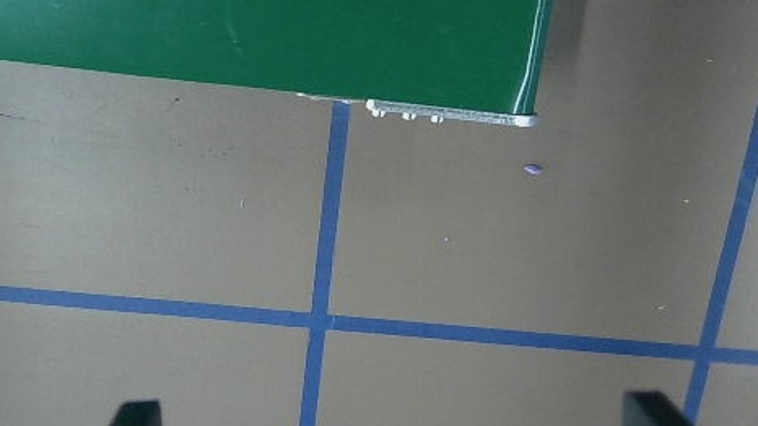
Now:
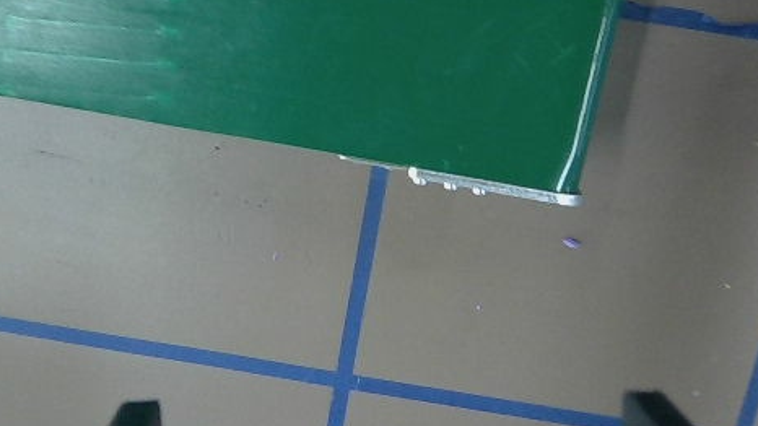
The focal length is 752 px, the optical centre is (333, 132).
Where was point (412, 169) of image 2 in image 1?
[370, 101]
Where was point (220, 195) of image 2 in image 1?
[184, 146]
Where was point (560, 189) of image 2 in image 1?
[516, 111]
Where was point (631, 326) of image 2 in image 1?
[596, 246]
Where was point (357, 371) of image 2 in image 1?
[331, 311]
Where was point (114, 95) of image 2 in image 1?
[66, 46]
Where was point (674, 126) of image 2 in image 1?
[626, 47]
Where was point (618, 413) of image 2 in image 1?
[588, 333]
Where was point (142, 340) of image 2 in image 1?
[117, 297]
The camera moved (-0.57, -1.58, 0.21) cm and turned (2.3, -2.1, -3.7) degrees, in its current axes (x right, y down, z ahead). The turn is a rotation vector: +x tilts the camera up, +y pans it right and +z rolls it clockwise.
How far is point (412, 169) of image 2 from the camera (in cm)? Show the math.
Match in image 1: (370, 101)
Lens distortion: small
With the camera's turn undone = (370, 101) rotated by (-2.3, 2.1, 3.7) degrees = (399, 134)
Disparity in y = 134 - 169 = -35 px
Pixels from centre = 134 - 132 = 2 px
Depth = (focal length · move down - pixels from centre · move ahead) / disparity = (752 · (-1.58) - 2 · 0.21) / (-35) = (-1188.16 - 0.42) / (-35) = -1188.58 / (-35) = 34.0 cm
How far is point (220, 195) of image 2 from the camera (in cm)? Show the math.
Match in image 1: (184, 146)
Lens distortion: small
With the camera's turn undone = (184, 146) rotated by (-2.3, 2.1, 3.7) degrees = (211, 167)
Disparity in y = 167 - 195 = -28 px
Pixels from centre = 167 - 132 = 35 px
Depth = (focal length · move down - pixels from centre · move ahead) / disparity = (752 · (-1.58) - 35 · 0.21) / (-28) = (-1188.16 - 7.35) / (-28) = -1195.51 / (-28) = 42.7 cm
